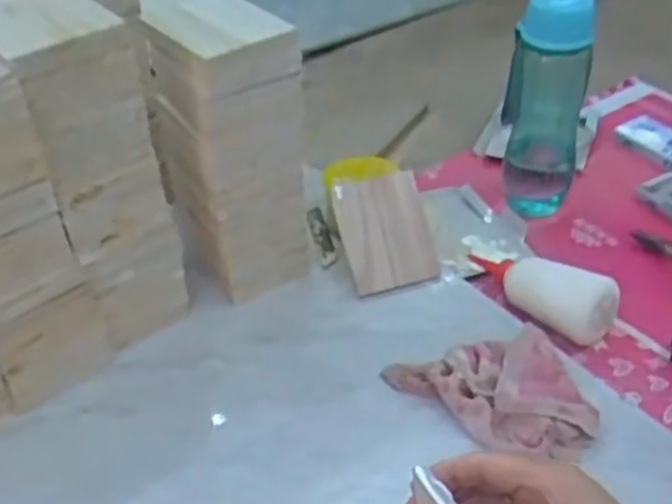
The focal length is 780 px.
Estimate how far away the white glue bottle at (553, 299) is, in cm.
74.8
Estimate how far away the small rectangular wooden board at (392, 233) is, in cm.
77.7
